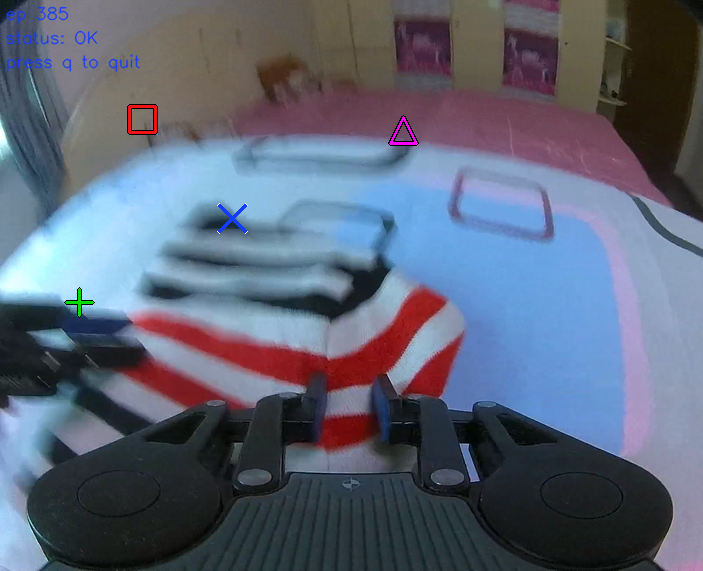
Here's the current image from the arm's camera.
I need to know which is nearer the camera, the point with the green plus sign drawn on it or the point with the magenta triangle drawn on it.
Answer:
the point with the green plus sign drawn on it
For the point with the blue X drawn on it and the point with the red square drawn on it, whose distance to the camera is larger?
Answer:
the point with the red square drawn on it
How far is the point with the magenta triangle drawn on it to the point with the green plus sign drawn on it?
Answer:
~1099 millimeters
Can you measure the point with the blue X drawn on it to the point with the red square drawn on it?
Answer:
~1066 millimeters
